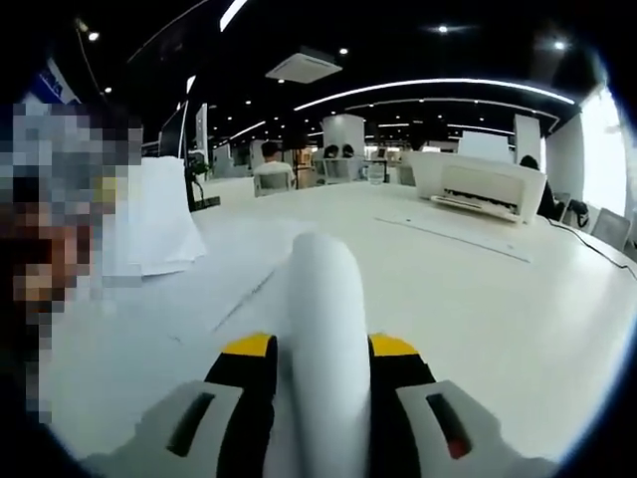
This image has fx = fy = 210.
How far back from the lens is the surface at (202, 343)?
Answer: It's 114 millimetres away.
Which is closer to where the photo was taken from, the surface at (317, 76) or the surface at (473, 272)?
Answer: the surface at (473, 272)
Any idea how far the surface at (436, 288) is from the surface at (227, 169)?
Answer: Looks like 3789 millimetres.
